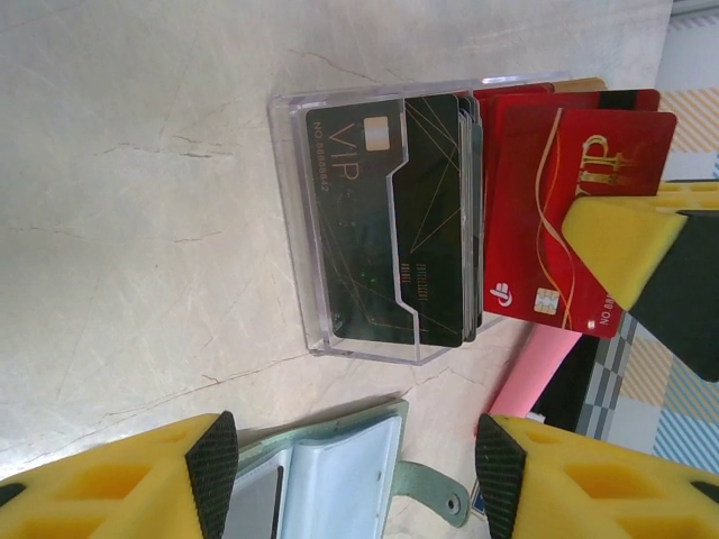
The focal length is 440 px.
For this image, is the camera closer to the red credit card at (522, 202) or not, when compared with point (82, 326)? Return a boolean. -> false
Measure how far point (243, 329) and the red credit card at (522, 202) are from each other. Reply in plain English. -> Straight line: 11.6 centimeters.
For point (344, 49) and point (339, 521), whose distance to the camera is larger? Reply in plain English. -> That's point (339, 521).
